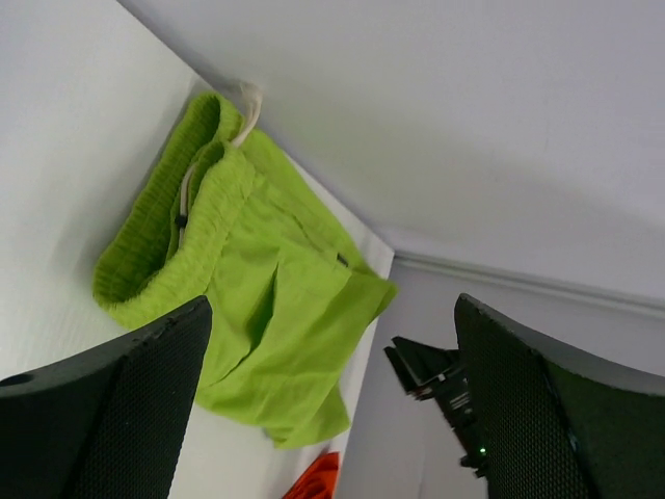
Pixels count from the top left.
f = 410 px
Find the depth of pixel <424, 450>. -> About 84 cm.
Depth to pixel <289, 363>, please. -> About 50 cm.
Of pixel <555, 22> and pixel <101, 312>, which has the smaller depth? -> Pixel <555, 22>.
